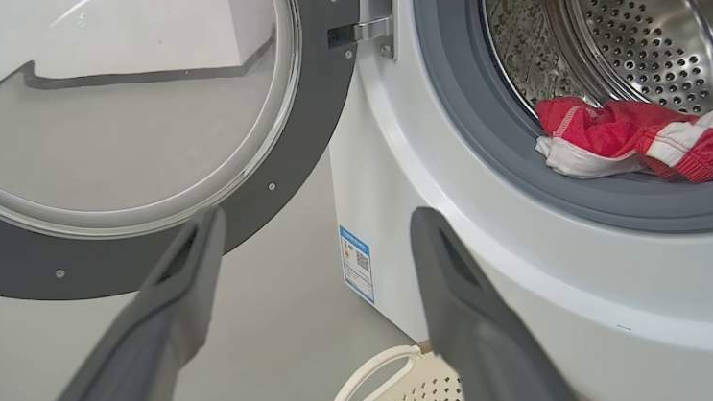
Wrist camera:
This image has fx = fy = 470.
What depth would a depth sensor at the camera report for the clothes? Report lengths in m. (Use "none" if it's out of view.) 0.363
